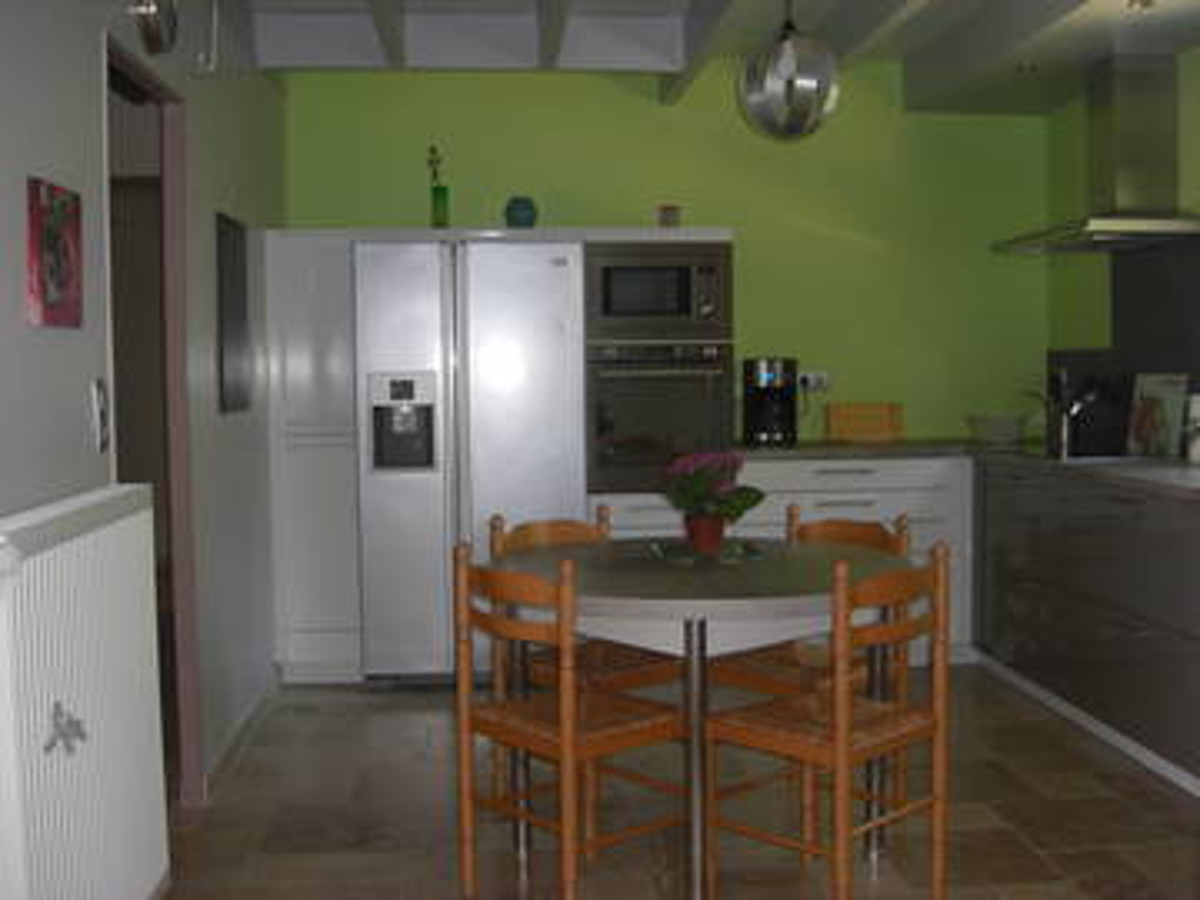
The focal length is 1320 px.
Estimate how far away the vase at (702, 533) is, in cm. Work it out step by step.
Edge pixels: (705, 514), (705, 556)
Physical size ≈ 11.5 cm
Apparent size = 556 − 514 = 42 px
Depth = focal length × physical size / apparent size = 1320 × 11.5 / 42 = 361.4 cm
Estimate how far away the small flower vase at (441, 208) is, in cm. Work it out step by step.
Edge pixels: (439, 184), (440, 228)
Physical size ≈ 18.1 cm
Apparent size = √((440 − 439)² + (228 − 184)²) = 44 px
Depth = focal length × physical size / apparent size = 1320 × 18.1 / 44 = 543.0 cm
